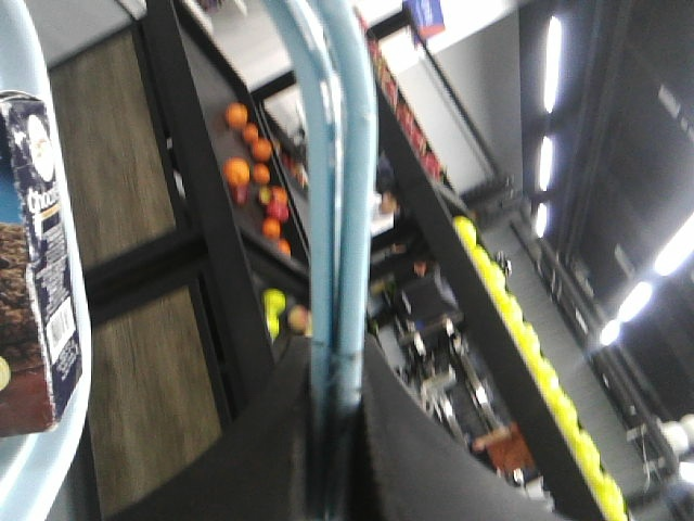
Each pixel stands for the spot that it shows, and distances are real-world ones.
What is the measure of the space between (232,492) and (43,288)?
163 mm

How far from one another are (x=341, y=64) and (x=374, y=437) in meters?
0.054

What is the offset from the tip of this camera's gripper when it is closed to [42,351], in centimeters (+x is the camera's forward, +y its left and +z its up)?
(7.7, 10.6, -1.1)

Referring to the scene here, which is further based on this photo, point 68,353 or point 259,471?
point 68,353

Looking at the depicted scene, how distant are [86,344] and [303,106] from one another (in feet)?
0.723

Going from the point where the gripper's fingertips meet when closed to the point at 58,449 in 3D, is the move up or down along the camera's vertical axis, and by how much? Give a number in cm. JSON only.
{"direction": "down", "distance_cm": 5.7}

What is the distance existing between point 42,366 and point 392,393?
16.0 cm

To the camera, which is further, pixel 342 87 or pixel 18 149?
pixel 18 149

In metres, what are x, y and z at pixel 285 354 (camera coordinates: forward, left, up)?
(0.103, 0.009, -0.022)

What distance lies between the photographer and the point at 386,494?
0.063m

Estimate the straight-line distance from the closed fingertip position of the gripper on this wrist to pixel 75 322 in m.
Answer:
0.149

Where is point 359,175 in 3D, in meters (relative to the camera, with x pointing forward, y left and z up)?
(0.084, -0.004, 0.010)

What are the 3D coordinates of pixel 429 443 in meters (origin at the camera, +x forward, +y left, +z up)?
(0.075, -0.013, -0.029)

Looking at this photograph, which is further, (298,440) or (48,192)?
(48,192)

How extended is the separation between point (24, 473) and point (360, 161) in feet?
0.690

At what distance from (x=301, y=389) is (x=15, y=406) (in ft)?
0.525

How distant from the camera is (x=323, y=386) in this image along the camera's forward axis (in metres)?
0.094

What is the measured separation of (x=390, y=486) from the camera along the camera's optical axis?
0.064 meters

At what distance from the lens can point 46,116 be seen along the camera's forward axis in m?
0.203

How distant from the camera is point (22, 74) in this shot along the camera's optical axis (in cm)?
21.6

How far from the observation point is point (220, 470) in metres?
0.068

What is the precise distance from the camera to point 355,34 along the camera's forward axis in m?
0.080

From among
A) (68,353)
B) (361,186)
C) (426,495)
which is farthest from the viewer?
(68,353)

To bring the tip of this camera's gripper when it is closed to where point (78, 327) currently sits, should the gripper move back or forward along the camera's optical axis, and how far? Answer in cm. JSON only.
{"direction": "forward", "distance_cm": 10.8}

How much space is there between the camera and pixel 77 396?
23.6cm

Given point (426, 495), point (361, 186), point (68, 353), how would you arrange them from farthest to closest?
point (68, 353), point (361, 186), point (426, 495)

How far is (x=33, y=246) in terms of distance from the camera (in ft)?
0.619
